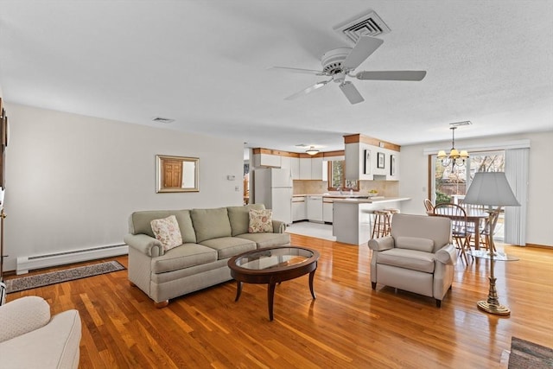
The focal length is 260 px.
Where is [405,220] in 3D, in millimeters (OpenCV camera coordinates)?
(1636, 460, 3311)

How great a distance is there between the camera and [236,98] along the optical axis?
326 centimetres

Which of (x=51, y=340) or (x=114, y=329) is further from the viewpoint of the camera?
(x=114, y=329)

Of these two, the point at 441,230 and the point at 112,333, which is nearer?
the point at 112,333

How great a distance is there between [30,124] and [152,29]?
3197 mm

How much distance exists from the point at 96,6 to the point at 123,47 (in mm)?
503

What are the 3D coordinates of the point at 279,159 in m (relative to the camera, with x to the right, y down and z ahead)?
(0.09, -0.78, 8.09)

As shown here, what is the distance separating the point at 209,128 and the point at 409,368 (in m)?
4.51

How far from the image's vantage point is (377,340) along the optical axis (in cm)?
210

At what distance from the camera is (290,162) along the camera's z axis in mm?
8469

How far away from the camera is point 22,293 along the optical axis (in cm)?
294

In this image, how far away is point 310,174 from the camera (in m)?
8.77

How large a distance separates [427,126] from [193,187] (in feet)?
15.2

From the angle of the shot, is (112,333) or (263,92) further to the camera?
(263,92)

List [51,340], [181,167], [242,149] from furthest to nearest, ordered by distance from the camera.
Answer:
[242,149] → [181,167] → [51,340]

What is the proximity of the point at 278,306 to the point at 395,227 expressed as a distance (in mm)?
1794

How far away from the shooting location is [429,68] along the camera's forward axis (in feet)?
7.88

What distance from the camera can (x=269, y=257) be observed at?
2.98 meters

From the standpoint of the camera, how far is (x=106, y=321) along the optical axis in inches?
92.8

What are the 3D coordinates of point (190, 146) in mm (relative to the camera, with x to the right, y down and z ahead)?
(-1790, -792, 5441)

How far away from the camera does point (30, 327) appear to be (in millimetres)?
1350

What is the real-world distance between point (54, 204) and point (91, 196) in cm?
47

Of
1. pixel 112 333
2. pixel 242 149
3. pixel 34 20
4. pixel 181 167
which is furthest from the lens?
pixel 242 149
